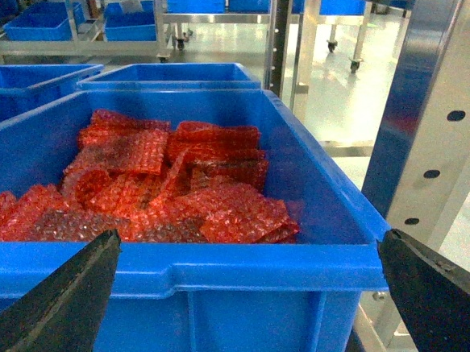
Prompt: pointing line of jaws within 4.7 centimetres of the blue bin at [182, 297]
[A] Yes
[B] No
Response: B

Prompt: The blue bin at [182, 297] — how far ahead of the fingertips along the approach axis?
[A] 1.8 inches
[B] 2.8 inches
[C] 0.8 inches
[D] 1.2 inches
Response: D

